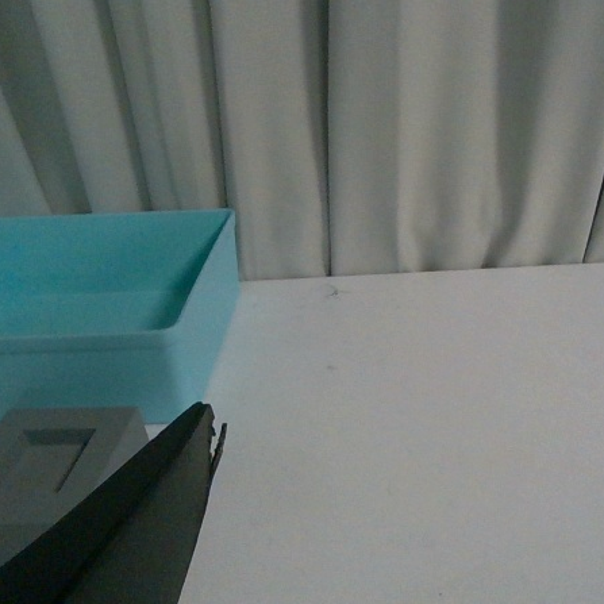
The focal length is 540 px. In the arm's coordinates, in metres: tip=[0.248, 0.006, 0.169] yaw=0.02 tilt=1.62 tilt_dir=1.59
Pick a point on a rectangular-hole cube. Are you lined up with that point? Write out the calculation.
Rectangular-hole cube: at (42, 488)
Where the gripper would land if lowered vertically: below the image
Gap right in the image ~ -0.207 m
Gap up in the image ~ 0.149 m
Image right, in the arm's axes = (cos(yaw), sin(yaw)) = (cos(0.02), sin(0.02)) = (1.000, 0.020)
Image up, in the arm's axes = (-sin(yaw), cos(yaw)) = (-0.020, 1.000)
Move = gap right * image right + gap up * image up = -0.207 * (1.000, 0.020) + 0.149 * (-0.020, 1.000) = (-0.210, 0.145) m
Goal = tip + move = (0.248, 0.006) + (-0.210, 0.145) = (0.038, 0.151) m
Distance to move = sqrt((-0.210)**2 + 0.145**2) = 0.255 m
Lined up (within 0.02 m)? 0.255 >= 0.02, so no
